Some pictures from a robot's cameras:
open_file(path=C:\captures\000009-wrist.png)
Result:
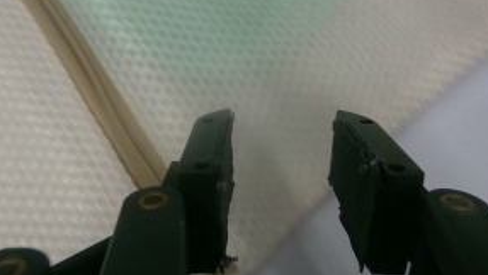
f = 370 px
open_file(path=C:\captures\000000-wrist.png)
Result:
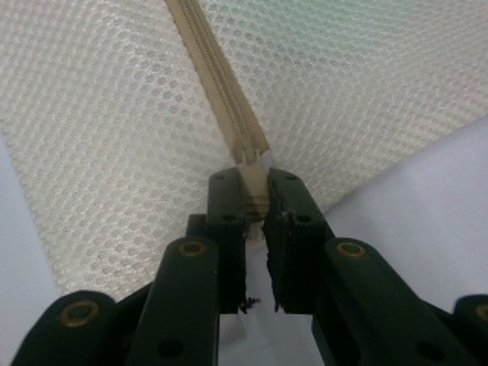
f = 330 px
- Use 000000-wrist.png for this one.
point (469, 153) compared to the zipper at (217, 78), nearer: the zipper at (217, 78)
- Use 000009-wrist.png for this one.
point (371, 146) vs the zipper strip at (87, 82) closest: point (371, 146)
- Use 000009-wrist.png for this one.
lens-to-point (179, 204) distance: 0.071 metres
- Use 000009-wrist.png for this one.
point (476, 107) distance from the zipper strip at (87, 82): 0.162 metres
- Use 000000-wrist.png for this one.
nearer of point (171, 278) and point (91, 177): point (171, 278)
